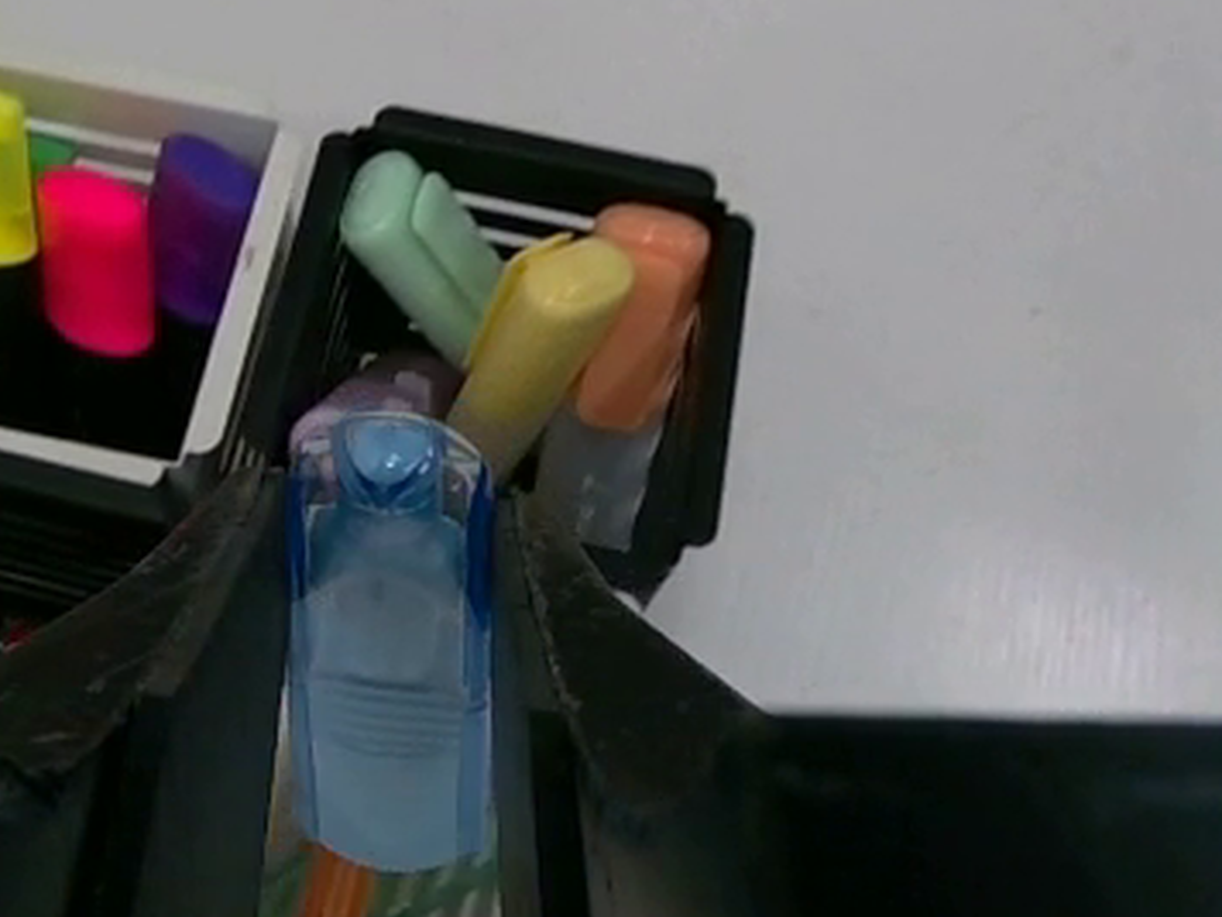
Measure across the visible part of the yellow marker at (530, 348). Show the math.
Physical size ≈ 2.1 cm
Opposite edges: (485, 319), (574, 377)
Apparent size = sqrt((574 - 485)^2 + (377 - 319)^2) = 106 px
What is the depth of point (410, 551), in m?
0.141
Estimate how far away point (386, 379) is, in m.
0.276
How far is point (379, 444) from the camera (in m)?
0.139
